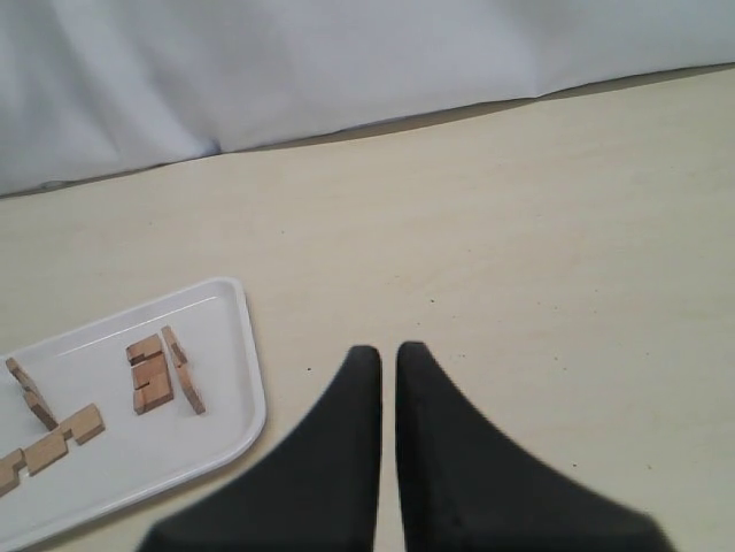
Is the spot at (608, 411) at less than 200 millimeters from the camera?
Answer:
No.
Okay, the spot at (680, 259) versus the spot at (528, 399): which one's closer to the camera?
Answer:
The spot at (528, 399).
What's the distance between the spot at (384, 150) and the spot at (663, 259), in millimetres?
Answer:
335 millimeters.
